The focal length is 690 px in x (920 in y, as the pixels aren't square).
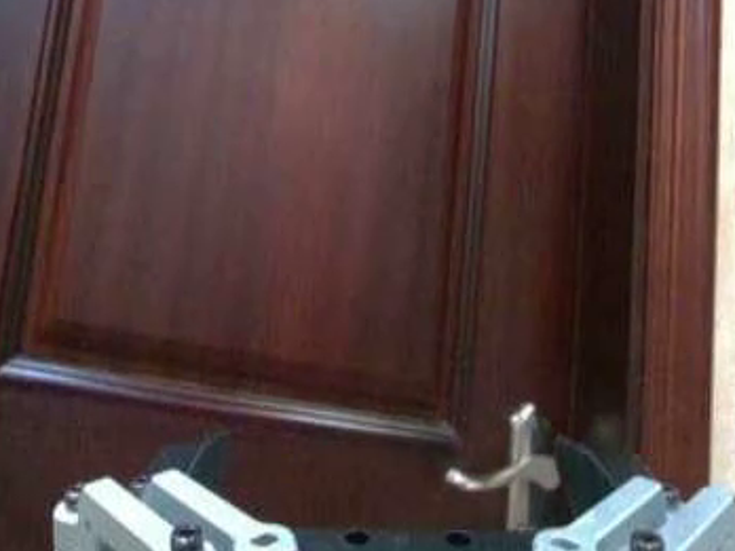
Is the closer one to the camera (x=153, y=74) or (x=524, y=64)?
(x=153, y=74)

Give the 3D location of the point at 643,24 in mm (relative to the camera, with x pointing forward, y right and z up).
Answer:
(696, 279, 191)

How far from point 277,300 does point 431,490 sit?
0.680ft

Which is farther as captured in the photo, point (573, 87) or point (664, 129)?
point (573, 87)

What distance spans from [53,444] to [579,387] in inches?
20.10

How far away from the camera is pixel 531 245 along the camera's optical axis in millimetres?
745

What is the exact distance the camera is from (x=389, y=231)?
2.325 ft

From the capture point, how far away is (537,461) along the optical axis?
2.334 feet

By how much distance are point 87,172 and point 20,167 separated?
0.058 metres

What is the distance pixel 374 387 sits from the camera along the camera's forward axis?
69.1cm

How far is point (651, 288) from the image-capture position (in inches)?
26.02

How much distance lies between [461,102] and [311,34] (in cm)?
16.9

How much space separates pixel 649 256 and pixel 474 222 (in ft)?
0.568

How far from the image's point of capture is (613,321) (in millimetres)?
695

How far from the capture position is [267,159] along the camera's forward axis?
681 mm

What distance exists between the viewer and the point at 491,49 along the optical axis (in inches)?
29.66

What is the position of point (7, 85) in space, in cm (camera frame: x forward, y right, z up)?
(62.2, -33.0, 13.1)

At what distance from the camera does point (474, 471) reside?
707mm

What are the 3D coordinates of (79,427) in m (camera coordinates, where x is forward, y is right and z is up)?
(0.619, -0.257, -0.101)

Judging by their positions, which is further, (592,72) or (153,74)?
(592,72)

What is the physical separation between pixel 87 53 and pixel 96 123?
0.051 meters
